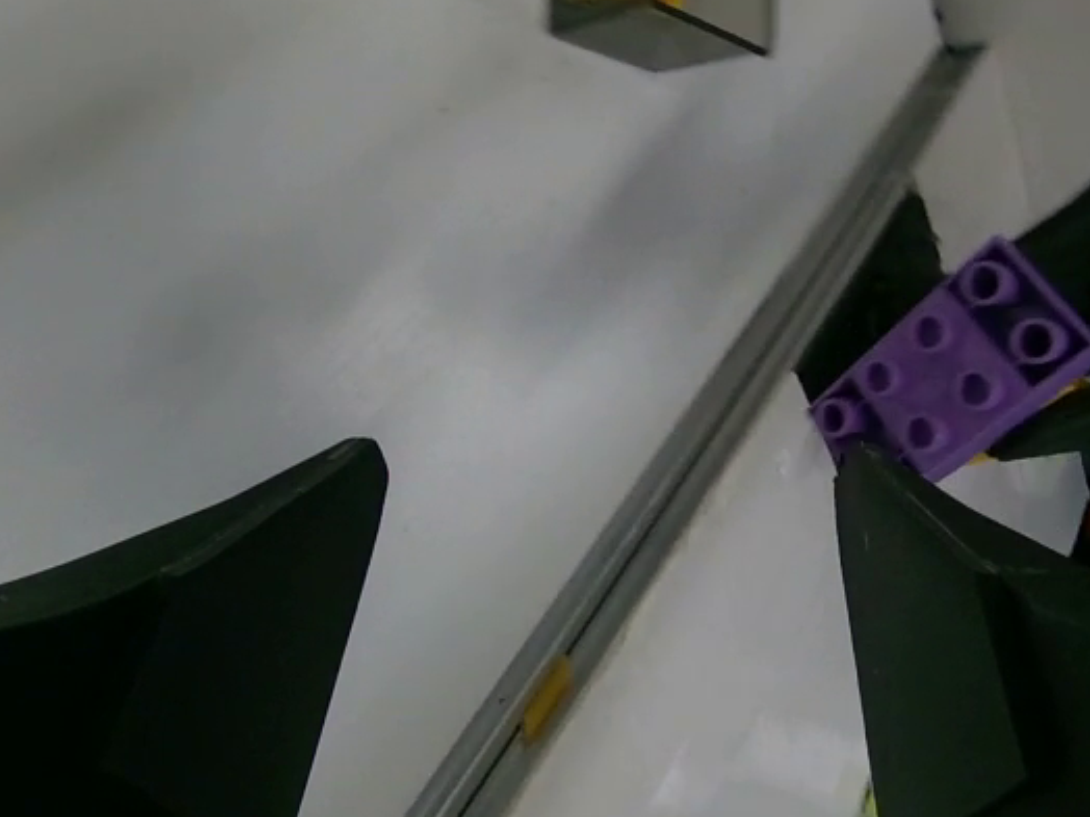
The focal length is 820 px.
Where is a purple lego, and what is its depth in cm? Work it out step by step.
Location: (991, 346)
Edges: (899, 323), (1001, 435)
Span in the image = sqrt((1001 - 899)^2 + (435 - 323)^2) = 151 px
Physical span ≈ 3.3 cm
Depth = focal length * physical span / span in the image = 820 * 3.3 / 151 = 17.9 cm
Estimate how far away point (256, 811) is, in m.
0.105
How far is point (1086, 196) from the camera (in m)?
0.198
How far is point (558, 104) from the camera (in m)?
0.352
